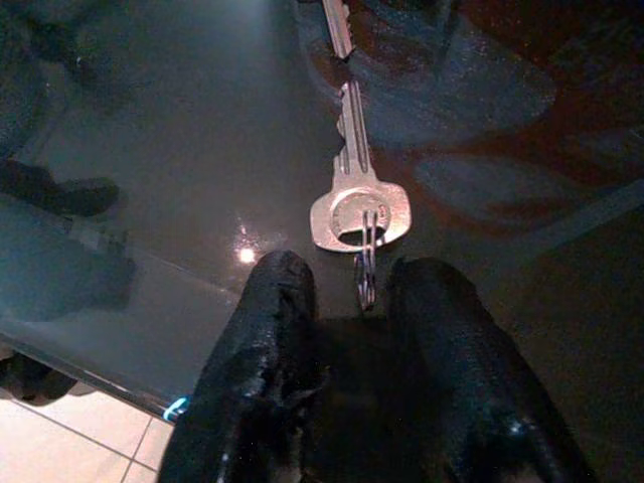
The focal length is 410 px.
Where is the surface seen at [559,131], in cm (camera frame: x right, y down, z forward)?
(7.0, -3.1, 11.9)

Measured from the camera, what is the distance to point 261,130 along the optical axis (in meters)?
0.128

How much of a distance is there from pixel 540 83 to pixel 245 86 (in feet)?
0.300

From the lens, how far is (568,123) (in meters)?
0.120

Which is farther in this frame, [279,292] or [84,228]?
[84,228]

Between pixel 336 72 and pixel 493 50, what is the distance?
0.161ft

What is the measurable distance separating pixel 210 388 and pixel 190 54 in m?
0.113

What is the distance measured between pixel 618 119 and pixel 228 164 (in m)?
0.117

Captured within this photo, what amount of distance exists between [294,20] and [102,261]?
9.7 centimetres

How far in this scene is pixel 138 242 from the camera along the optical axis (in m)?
0.120

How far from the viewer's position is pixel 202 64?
0.434 feet

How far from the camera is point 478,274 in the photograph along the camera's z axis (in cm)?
11.3

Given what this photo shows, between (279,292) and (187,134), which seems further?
(187,134)

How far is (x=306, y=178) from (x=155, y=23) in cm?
7.6

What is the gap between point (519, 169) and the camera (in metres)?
0.121

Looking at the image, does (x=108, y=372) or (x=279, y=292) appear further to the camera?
(x=108, y=372)

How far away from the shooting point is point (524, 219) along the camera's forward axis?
0.117 m

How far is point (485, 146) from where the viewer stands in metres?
0.124

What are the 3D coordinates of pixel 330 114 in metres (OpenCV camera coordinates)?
(0.003, -0.038, 0.129)

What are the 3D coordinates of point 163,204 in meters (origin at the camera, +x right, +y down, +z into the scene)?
(-0.048, -0.009, 0.123)

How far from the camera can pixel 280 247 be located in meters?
0.117
